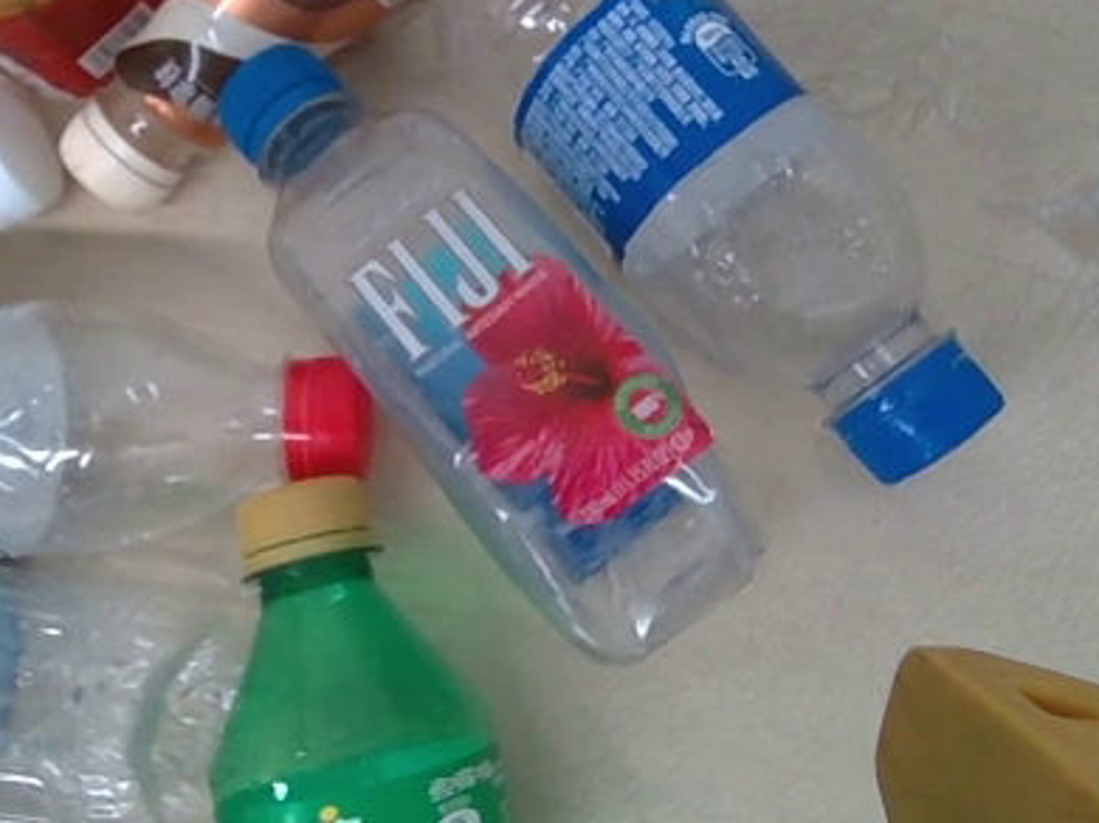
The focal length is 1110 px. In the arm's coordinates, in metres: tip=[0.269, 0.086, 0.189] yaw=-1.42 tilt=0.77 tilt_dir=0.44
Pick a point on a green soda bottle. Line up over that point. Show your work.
Green soda bottle: at (356, 782)
Spot straight below the gripper: (583, 639)
Error right in the picture ~ -0.043 m
Error up in the picture ~ -0.026 m
Picture right, in the arm's axes = (cos(yaw), sin(yaw)) = (cos(-1.42), sin(-1.42)) = (0.150, -0.989)
Picture up, in the arm's axes = (-sin(yaw), cos(yaw)) = (0.989, 0.150)
Move = error right * picture right + error up * picture up = -0.043 * (0.150, -0.989) + (-0.026) * (0.989, 0.150) = (-0.032, 0.039) m
Goal = tip + move = (0.269, 0.086) + (-0.032, 0.039) = (0.237, 0.125) m
Length of the move = sqrt((-0.032)**2 + 0.039**2) = 0.050 m
Lined up before the move (within 0.02 m)? 0.050 >= 0.02, so no
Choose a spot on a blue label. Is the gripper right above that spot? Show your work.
Blue label: at (663, 77)
Spot straight below the gripper: (583, 639)
Error right in the picture ~ 0.022 m
Error up in the picture ~ 0.111 m
Picture right, in the arm's axes = (cos(yaw), sin(yaw)) = (cos(-1.42), sin(-1.42)) = (0.150, -0.989)
Picture up, in the arm's axes = (-sin(yaw), cos(yaw)) = (0.989, 0.150)
Move = error right * picture right + error up * picture up = 0.022 * (0.150, -0.989) + 0.111 * (0.989, 0.150) = (0.113, -0.005) m
Goal = tip + move = (0.269, 0.086) + (0.113, -0.005) = (0.382, 0.081) m
Length of the move = sqrt(0.113**2 + (-0.005)**2) = 0.113 m
Lined up (within 0.02 m)? 0.113 >= 0.02, so no
